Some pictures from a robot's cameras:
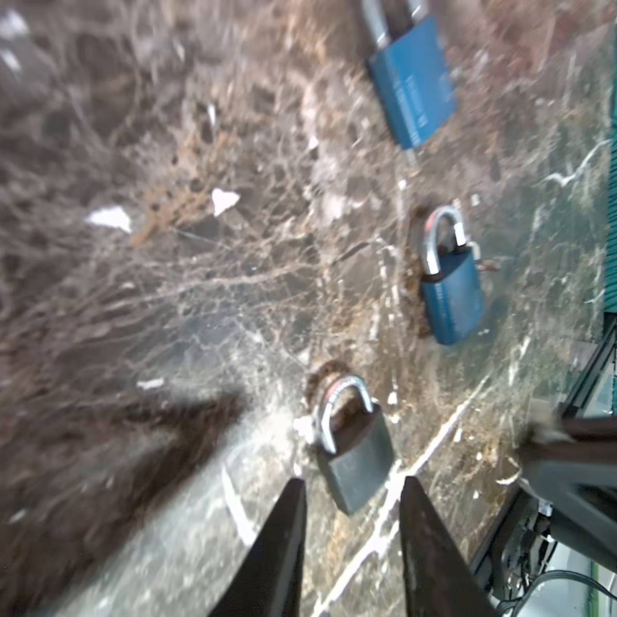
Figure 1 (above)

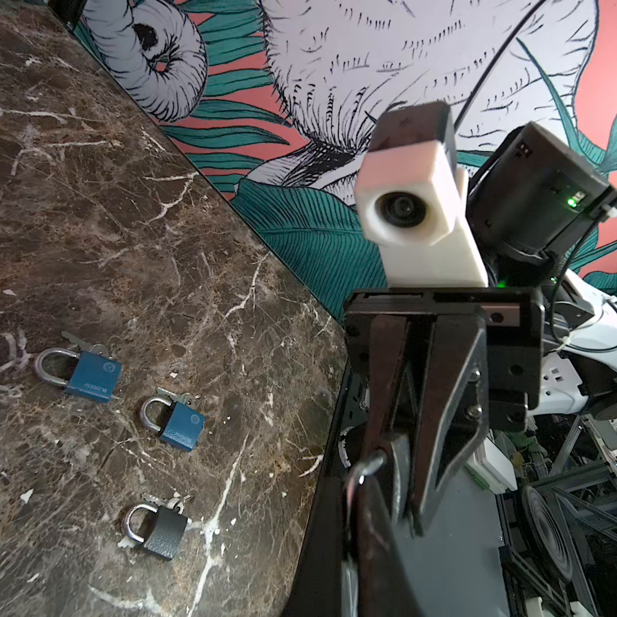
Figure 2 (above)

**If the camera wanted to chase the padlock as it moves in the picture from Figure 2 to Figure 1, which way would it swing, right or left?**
right

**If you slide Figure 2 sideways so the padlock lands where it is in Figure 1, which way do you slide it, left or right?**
right

